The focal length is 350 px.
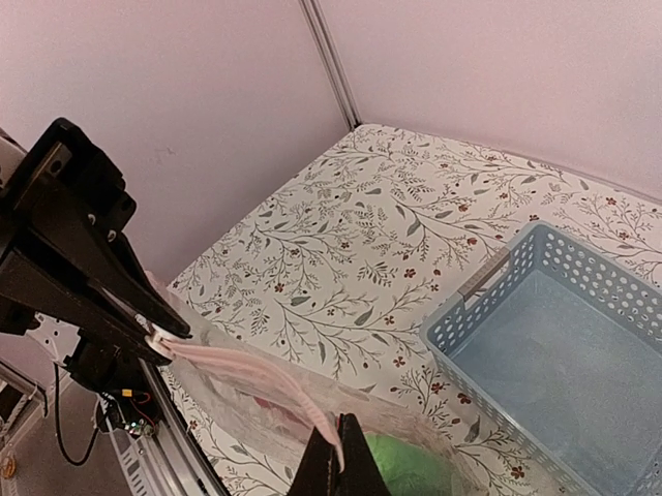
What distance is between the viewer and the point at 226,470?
367 mm

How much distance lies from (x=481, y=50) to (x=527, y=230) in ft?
1.151

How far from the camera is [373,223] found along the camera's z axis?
23.09 inches

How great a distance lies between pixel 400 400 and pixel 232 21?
2.401 ft

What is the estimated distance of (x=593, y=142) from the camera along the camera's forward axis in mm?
459

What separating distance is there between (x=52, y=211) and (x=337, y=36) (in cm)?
78.2

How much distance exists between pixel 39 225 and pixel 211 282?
0.539 metres

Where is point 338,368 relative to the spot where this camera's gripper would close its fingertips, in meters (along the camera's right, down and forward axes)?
(0.007, 0.102, 0.332)

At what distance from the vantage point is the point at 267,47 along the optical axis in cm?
67.5

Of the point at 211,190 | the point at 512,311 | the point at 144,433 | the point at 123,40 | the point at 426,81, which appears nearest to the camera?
the point at 512,311

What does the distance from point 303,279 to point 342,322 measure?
11.4 centimetres

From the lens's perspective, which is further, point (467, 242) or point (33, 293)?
point (467, 242)

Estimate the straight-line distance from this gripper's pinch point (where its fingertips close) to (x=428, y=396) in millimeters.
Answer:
312

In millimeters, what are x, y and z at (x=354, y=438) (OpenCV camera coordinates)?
(5, 46, 76)

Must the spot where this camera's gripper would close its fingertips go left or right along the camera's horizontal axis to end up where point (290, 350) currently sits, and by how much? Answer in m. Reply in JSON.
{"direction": "left", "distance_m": 0.059}

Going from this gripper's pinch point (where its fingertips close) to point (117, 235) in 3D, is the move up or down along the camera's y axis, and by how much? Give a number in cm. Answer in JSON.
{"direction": "up", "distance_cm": 5.8}

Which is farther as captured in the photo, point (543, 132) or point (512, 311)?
point (543, 132)

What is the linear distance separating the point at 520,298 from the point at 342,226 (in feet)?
1.045

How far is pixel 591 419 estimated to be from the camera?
267mm

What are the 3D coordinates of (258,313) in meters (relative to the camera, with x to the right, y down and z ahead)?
(-0.115, 0.105, 0.535)

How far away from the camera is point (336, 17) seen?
26.53 inches

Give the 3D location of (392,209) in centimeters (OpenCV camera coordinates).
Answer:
(10.3, -6.3, 59.6)

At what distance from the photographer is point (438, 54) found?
57.6 centimetres

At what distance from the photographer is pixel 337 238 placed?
594 mm

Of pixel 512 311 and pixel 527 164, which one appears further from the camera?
pixel 527 164

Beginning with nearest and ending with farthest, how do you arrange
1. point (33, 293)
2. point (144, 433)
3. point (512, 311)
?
point (33, 293) → point (512, 311) → point (144, 433)

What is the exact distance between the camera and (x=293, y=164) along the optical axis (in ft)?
2.764
